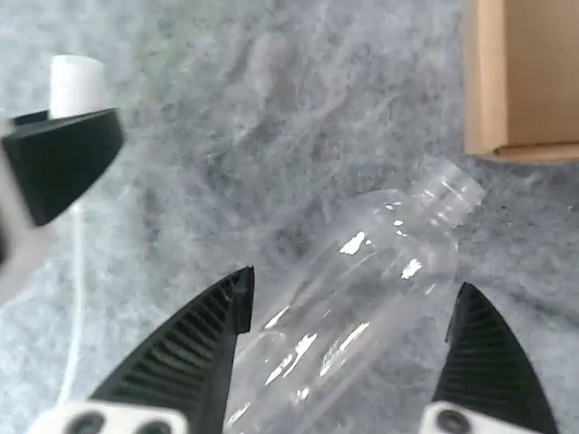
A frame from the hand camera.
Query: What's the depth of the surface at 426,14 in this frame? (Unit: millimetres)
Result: 160
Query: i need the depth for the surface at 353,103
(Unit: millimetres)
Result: 171
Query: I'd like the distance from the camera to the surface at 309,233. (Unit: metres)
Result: 0.184
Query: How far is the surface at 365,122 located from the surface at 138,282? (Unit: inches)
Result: 5.6
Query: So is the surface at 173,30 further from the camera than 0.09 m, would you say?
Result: yes
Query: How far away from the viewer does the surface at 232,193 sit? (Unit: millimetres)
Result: 192
